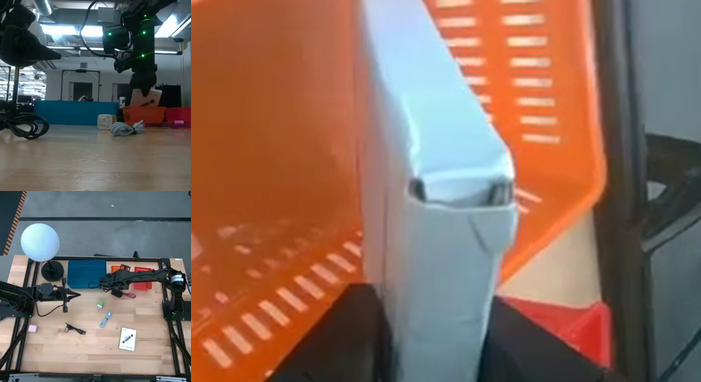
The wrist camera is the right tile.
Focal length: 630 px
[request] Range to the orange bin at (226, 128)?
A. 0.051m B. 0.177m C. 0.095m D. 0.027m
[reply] B
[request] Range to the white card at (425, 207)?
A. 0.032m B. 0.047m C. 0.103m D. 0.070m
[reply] D
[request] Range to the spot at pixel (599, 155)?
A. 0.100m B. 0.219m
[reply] B
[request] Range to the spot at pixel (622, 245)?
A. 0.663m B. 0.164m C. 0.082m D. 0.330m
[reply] D
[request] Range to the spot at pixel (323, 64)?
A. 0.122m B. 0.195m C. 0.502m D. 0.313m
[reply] B
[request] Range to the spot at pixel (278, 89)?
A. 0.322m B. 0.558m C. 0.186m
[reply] C
